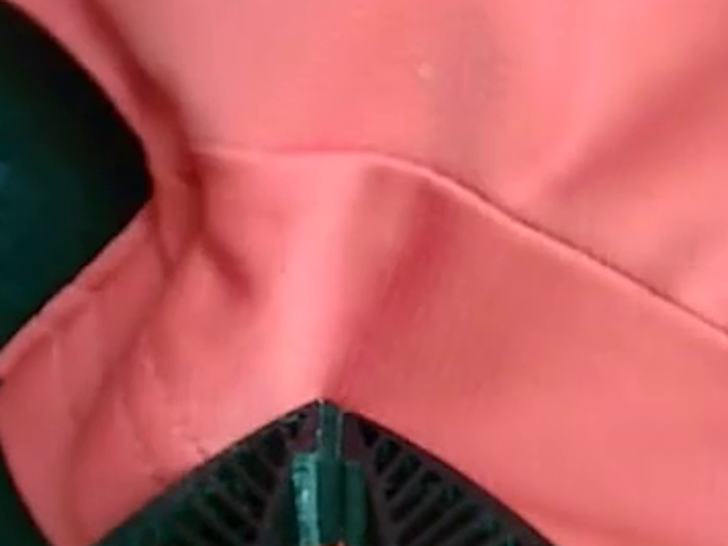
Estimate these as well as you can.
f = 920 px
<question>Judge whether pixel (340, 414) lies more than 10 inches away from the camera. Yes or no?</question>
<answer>No.</answer>
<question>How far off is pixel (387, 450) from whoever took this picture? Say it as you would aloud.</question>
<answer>Five inches.</answer>
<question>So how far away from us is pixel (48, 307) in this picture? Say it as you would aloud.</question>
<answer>Five inches.</answer>
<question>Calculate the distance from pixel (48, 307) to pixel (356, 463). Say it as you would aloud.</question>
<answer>Two inches.</answer>
